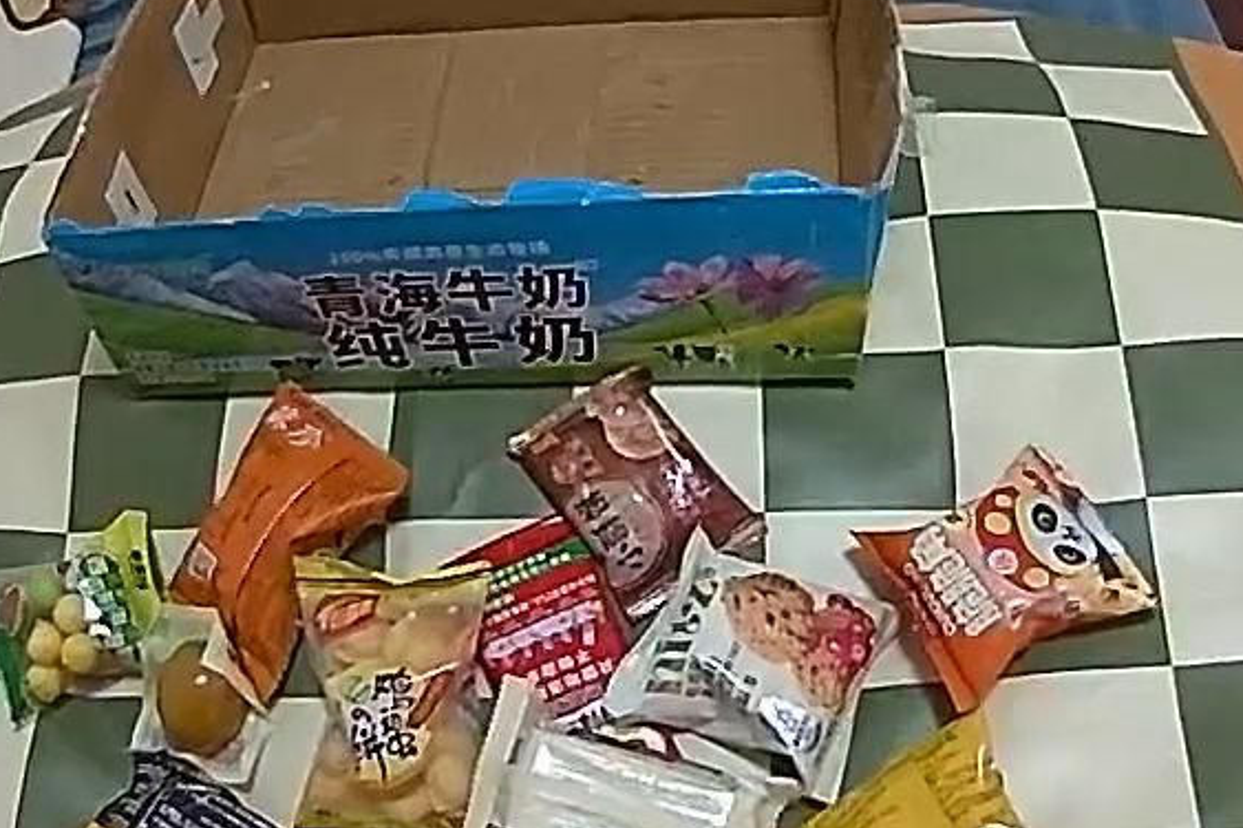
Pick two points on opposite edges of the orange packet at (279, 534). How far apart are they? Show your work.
Physical size ≈ 9.7 cm
Edge pixels: (224, 621), (351, 424)
Size in the image = sqrt((351 - 224)^2 + (621 - 424)^2) = 234 px
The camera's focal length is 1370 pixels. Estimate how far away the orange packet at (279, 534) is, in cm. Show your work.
Depth = focal length * physical size / size in the image = 1370 * 9.7 / 234 = 56.8 cm
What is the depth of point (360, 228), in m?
0.487
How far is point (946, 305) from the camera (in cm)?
62.1
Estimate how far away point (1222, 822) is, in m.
0.478
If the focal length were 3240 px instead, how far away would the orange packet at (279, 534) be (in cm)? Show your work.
Depth = focal length * physical size / size in the image = 3240 * 9.7 / 234 = 134.3 cm
